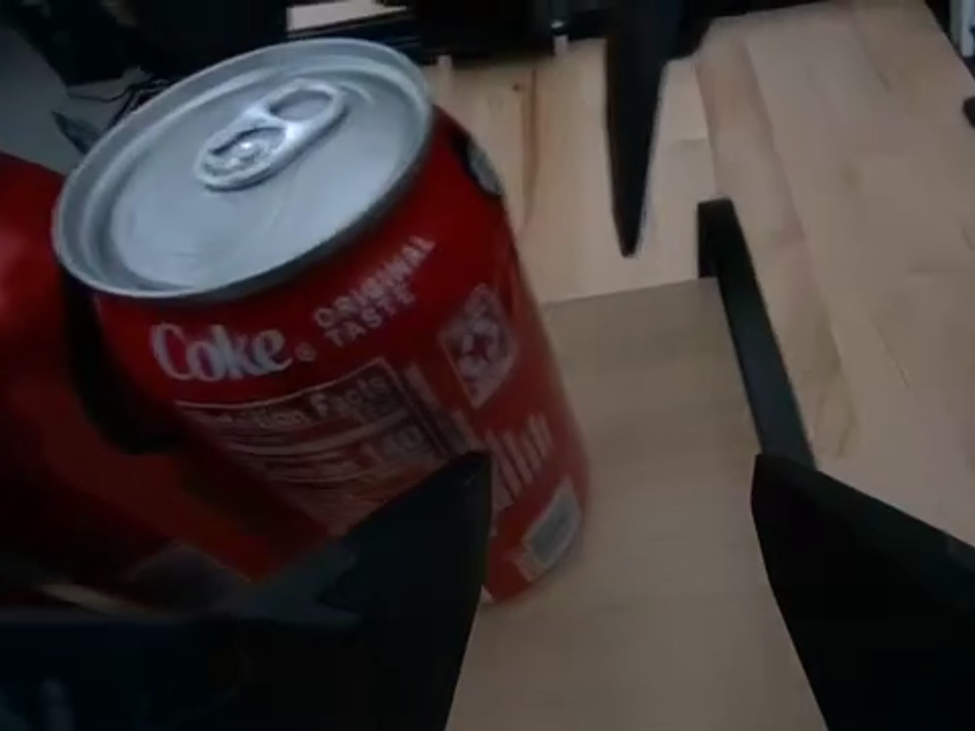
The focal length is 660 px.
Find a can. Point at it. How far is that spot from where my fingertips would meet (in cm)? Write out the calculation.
Where the fingertips would meet: at (628, 486), depth ~ 11.0 cm
Can: at (285, 234), depth ~ 9.9 cm
Forward = object depth - fingertip depth = 9.9 - 11.0 = -1.1 cm
Right of the fingertips ~ -5.3 cm
Down from the fingertips ~ -4.0 cm
Distance = sqrt(forward**2 + right**2 + down**2) = sqrt((-1.1)**2 + (-5.3)**2 + (-4.0)**2) = 6.7 cm
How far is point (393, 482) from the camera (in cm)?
12.9
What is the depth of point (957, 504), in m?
0.312
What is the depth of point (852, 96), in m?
0.492
